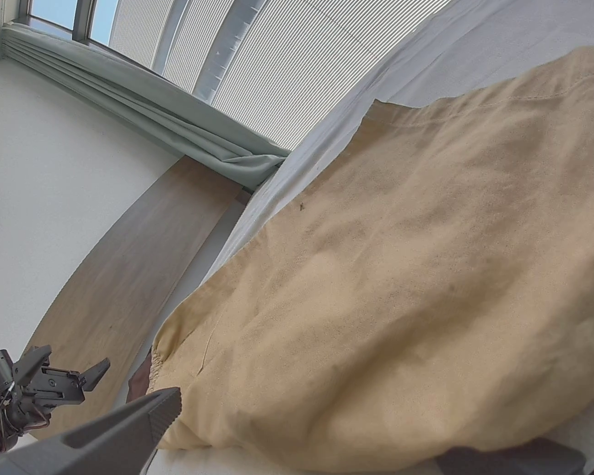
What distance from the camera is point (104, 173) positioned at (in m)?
0.99

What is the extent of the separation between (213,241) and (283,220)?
958 millimetres

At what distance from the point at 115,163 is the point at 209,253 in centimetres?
72.4

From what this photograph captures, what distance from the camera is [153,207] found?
1017mm

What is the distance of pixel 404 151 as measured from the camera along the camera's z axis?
15.0 centimetres

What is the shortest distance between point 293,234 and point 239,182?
3.739 ft

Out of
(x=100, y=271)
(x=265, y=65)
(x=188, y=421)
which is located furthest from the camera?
(x=265, y=65)

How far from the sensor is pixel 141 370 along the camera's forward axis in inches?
15.43

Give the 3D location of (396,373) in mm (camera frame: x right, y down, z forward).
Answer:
(30, 40, 61)

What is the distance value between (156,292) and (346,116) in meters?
0.90

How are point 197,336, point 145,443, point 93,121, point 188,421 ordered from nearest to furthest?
point 145,443
point 188,421
point 197,336
point 93,121

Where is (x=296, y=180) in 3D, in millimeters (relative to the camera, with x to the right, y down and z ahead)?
(0, -111, 465)

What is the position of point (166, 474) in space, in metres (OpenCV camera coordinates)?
(-0.151, 0.266, 0.166)

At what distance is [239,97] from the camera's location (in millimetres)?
1054

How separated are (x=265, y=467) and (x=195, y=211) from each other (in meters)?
1.18

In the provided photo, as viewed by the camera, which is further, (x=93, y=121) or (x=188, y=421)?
(x=93, y=121)

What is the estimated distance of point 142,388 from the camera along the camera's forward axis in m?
0.34

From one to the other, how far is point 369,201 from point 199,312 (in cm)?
26.5

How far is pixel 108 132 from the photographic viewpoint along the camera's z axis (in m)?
1.10

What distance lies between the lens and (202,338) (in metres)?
0.22

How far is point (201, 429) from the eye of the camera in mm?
112

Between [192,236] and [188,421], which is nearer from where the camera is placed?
[188,421]

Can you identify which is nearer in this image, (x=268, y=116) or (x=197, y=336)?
(x=197, y=336)
